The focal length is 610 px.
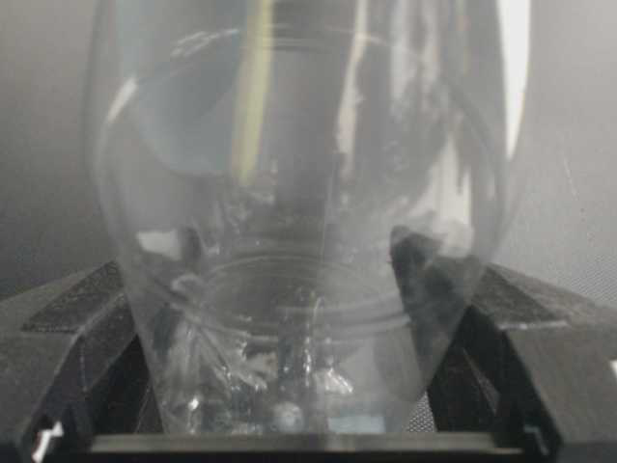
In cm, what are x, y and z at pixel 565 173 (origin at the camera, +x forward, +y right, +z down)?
(15.3, 6.4, -1.4)

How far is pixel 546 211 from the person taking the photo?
0.149 meters

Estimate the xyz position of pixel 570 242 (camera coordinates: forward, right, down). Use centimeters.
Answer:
(14.5, 6.1, 0.3)

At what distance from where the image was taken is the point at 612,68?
0.534 feet

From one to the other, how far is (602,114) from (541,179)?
0.98 inches

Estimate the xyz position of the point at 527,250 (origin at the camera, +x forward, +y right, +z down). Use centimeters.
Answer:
(14.5, 5.1, 0.4)

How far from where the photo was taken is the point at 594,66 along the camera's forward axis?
0.164 meters

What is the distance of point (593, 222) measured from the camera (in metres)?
0.146

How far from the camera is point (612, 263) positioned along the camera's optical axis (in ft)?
0.468

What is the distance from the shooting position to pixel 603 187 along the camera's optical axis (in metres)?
0.149

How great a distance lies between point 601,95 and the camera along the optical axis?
160 millimetres

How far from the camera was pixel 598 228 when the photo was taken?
146mm

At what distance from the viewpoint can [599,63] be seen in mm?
164
